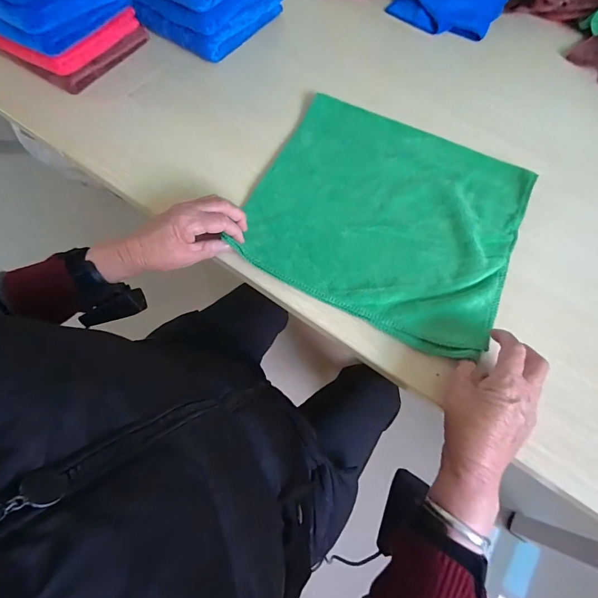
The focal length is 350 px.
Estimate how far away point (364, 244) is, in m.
0.444
